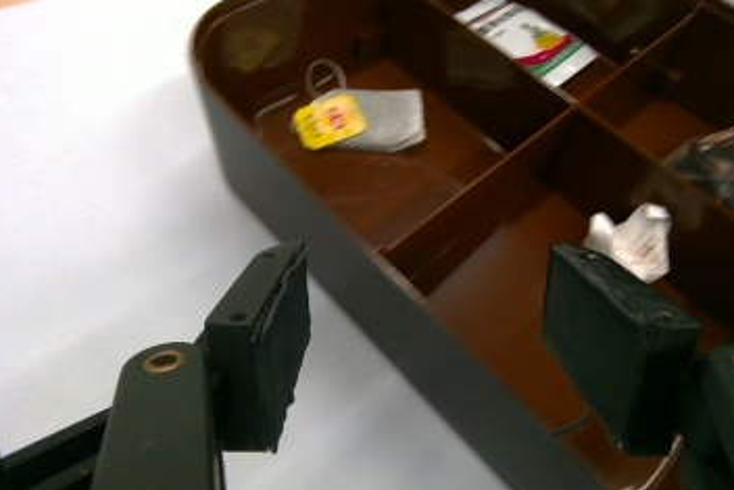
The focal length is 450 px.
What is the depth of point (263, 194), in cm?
17.8
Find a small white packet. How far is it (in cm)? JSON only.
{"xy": [632, 242], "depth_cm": 18.9}
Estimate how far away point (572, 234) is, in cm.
22.1
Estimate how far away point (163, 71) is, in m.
0.24
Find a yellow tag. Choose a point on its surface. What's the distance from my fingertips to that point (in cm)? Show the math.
Where the fingertips would meet: at (426, 280), depth ≈ 11.4 cm
Yellow tag: at (330, 119), depth ≈ 22.9 cm
Forward = object depth - fingertip depth = 22.9 - 11.4 = 11.5 cm
Right of the fingertips ≈ -3.9 cm
Down from the fingertips ≈ -7.4 cm
Total distance = √(forward² + right² + down²) = √(11.5² + (-3.9)² + (-7.4)²) = 14.2 cm
